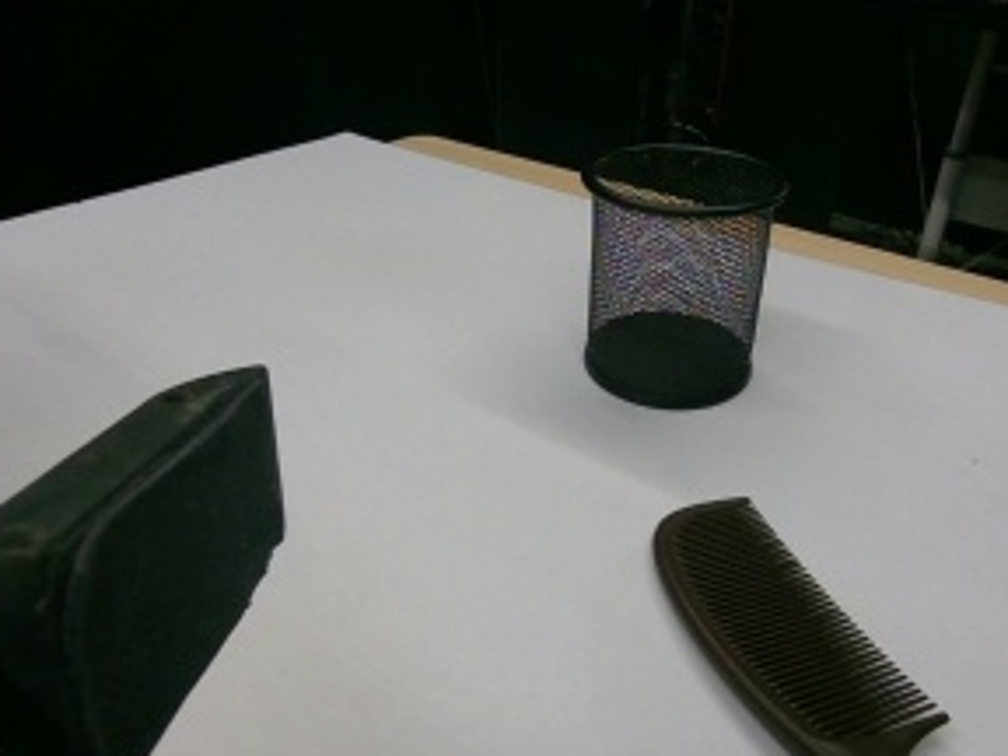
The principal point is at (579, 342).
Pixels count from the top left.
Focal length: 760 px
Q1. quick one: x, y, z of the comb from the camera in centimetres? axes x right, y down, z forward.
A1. 7.5, 10.4, 21.3

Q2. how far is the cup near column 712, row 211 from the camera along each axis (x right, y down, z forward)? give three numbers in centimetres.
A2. 5.2, -5.1, 29.9

